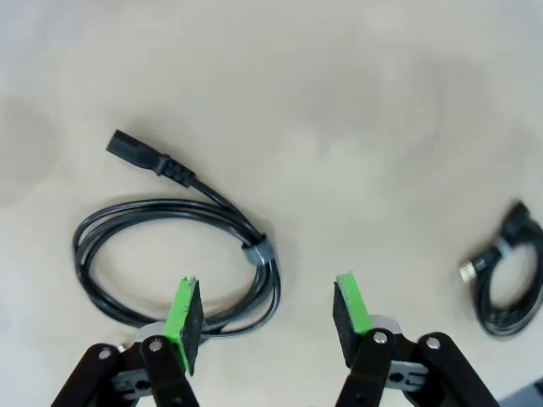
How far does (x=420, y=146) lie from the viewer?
0.25m

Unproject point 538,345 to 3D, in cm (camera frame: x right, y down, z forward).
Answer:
(38.4, 20.3, 34.5)

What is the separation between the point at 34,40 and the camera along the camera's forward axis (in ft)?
0.64

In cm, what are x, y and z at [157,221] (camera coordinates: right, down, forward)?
(-8.5, 1.3, 24.3)

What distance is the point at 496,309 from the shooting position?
0.30m

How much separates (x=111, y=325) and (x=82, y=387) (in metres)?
0.21

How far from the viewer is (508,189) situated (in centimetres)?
26.9

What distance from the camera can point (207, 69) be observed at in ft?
0.71

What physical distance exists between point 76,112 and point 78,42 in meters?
0.05

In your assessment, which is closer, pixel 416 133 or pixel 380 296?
pixel 416 133

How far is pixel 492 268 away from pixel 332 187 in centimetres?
17.9

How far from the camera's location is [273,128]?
0.767 feet

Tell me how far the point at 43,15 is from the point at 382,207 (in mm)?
309

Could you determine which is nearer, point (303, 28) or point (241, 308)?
point (303, 28)

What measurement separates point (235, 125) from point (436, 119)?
0.16 meters

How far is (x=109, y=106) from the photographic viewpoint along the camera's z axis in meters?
0.22

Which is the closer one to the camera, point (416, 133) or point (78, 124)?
point (78, 124)

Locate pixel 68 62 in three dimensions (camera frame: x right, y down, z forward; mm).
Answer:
(-149, -105, 203)

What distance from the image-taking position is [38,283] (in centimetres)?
24.5

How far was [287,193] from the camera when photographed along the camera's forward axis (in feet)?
0.81

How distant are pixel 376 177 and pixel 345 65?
0.287ft
